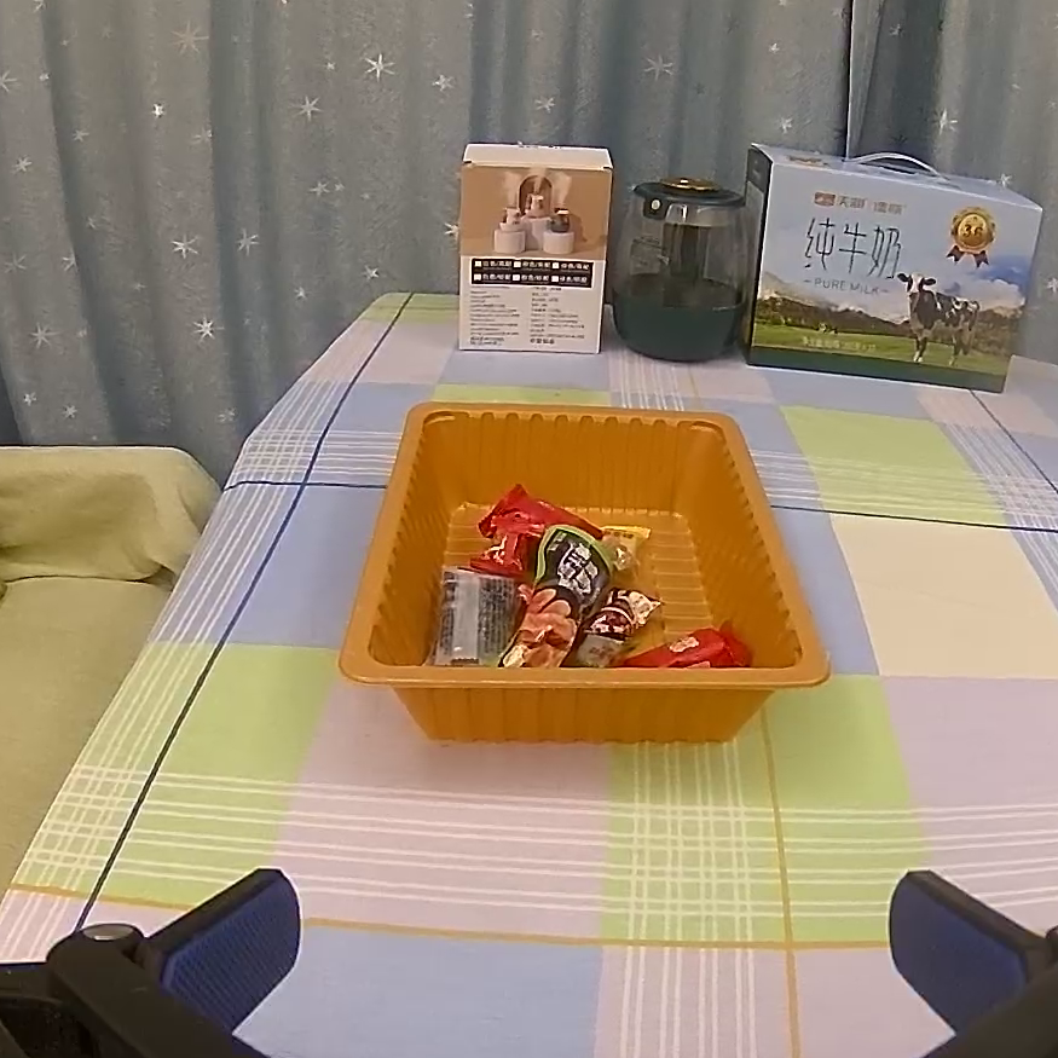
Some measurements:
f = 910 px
### How far are the red snack packet at pixel (514, 524) and the white box at pixel (535, 207) from each other, in centimetres? A rough figure will do.
38

### To pick up the orange tray, how wide is it across, in centimetres? A rough figure will do.
22

### Tell me the distance from the viewpoint to the orange tray. Use centimetres. A rough figure will do.
60

### Which has the larger distance to the camera, the white box at pixel (535, 207) or the red snack packet at pixel (514, 524)?
white box

